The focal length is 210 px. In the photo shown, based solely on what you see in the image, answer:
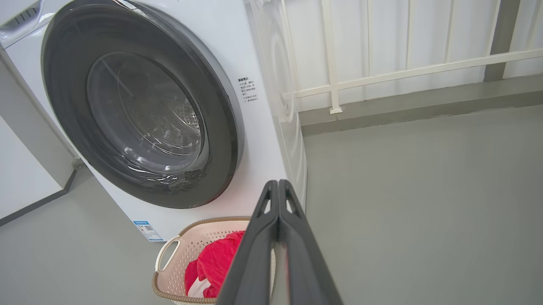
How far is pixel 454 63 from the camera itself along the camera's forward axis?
1.12 metres

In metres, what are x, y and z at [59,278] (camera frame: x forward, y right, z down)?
(0.827, -0.877, 0.453)

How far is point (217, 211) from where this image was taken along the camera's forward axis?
654 mm

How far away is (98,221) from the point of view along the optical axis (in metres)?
1.13

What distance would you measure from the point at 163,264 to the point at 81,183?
1602mm

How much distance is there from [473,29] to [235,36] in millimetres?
1420

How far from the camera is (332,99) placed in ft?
4.46

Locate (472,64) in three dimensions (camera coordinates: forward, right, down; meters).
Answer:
(1.090, 1.125, -0.588)

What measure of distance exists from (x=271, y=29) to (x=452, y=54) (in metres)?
1.23

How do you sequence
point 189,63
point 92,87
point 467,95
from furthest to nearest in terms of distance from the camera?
point 467,95 > point 92,87 > point 189,63

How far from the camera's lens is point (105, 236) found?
99.7 cm

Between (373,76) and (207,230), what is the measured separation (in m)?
1.28

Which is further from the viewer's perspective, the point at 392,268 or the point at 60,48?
the point at 392,268

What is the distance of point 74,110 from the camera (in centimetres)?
51.3

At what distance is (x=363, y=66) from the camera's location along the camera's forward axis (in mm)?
1324

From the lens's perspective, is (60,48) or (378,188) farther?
(378,188)

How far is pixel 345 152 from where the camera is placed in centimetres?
109.5

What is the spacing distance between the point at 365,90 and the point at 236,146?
1.30m

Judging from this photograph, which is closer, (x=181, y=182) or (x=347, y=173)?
(x=181, y=182)

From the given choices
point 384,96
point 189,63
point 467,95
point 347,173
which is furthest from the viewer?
point 384,96

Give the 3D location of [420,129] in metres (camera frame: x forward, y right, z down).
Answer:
(1.100, 0.811, -0.217)

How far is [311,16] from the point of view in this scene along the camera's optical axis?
123.3 centimetres

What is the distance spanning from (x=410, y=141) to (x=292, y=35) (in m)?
0.94
